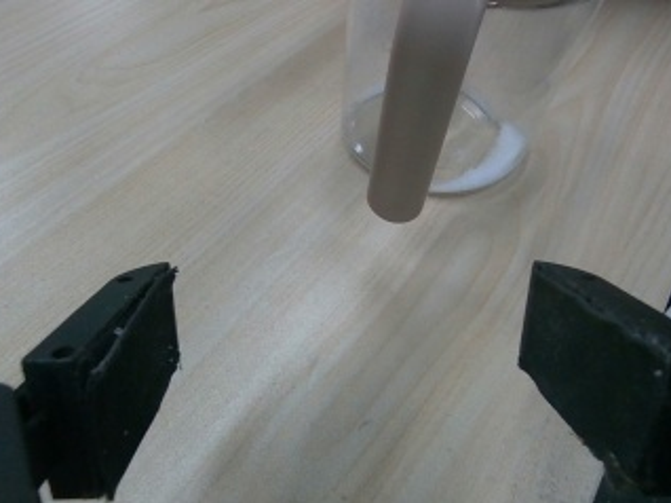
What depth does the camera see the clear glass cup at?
13.3 cm

